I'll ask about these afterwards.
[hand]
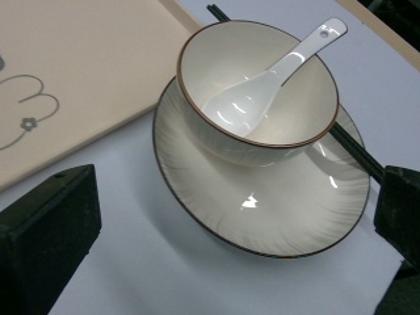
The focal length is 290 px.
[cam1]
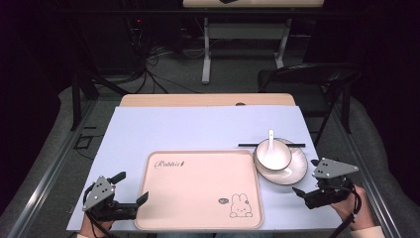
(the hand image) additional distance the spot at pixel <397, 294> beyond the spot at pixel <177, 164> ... 69.3 cm
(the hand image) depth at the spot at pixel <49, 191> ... 7.1 cm
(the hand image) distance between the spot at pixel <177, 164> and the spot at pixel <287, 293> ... 12.2 cm
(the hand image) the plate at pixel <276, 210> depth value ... 22.4 cm
